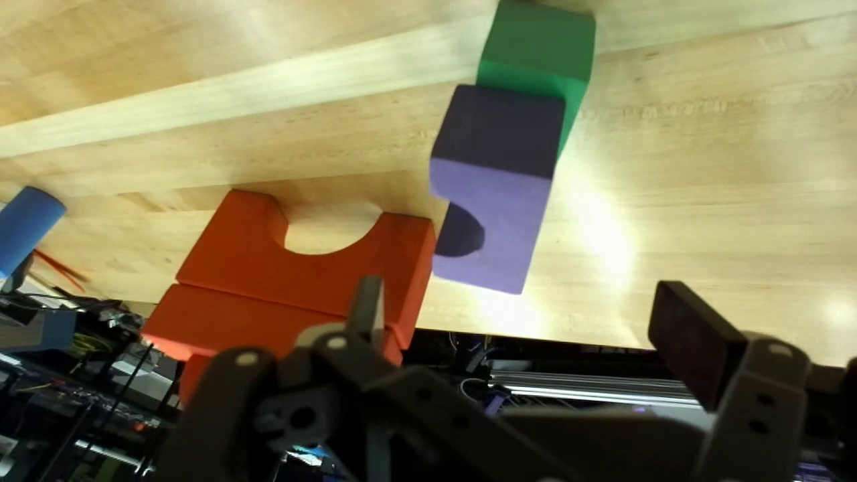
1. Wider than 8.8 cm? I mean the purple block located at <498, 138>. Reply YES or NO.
NO
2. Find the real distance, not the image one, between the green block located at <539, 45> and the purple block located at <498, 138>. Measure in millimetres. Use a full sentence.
Measured point to point, the green block located at <539, 45> and the purple block located at <498, 138> are 42 mm apart.
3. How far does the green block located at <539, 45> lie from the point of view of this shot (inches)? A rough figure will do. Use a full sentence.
The green block located at <539, 45> lies at roughly 7 in from the camera.
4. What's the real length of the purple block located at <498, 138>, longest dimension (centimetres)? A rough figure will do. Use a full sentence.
The estimate for the length of the purple block located at <498, 138> is 8 cm.
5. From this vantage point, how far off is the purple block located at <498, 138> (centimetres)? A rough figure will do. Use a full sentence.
Looking through the camera, the purple block located at <498, 138> is about 15 cm away.
